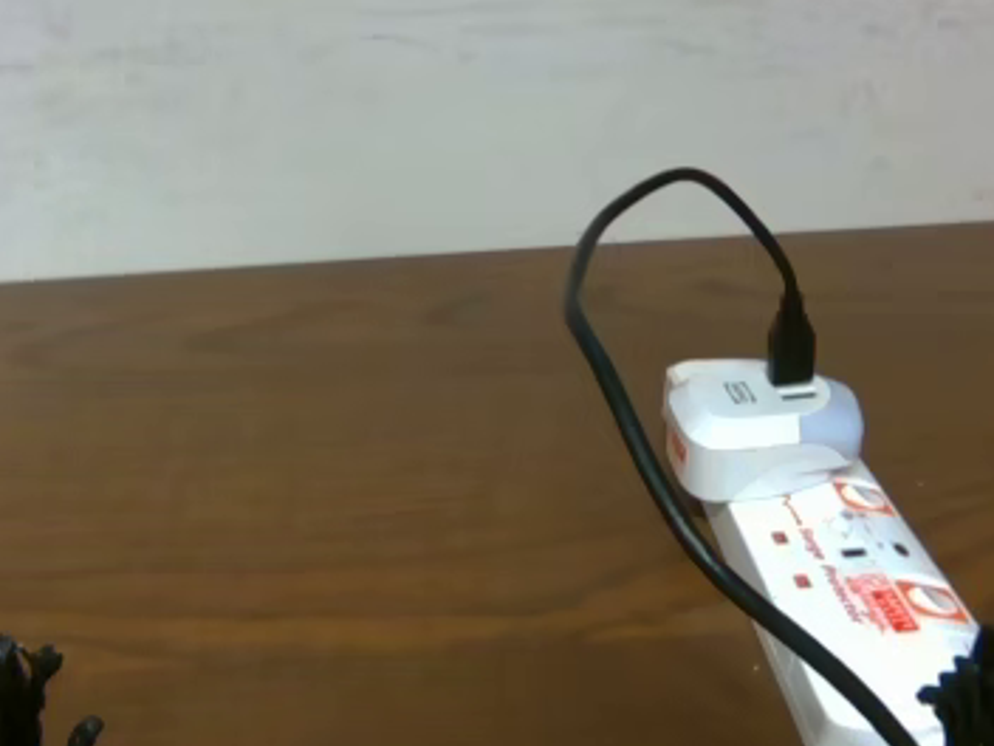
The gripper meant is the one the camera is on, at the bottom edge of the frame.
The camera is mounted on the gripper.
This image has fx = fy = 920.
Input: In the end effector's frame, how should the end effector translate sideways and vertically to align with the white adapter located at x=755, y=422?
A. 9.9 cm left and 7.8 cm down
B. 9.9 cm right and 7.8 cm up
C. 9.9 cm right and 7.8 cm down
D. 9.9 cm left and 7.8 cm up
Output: C. 9.9 cm right and 7.8 cm down
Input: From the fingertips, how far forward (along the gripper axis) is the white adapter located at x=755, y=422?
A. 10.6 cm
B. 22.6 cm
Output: B. 22.6 cm
